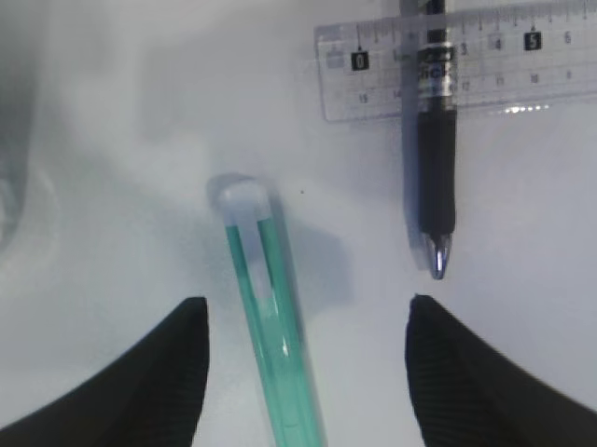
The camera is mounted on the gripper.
the green pen at (243, 202) horizontal side vs hand: Left.
camera-to-green pen at (243, 202) distance: 14.6 cm.
hand-cam up/down offset from the gripper's centerline to the green pen at (243, 202): Up 2.2 cm.
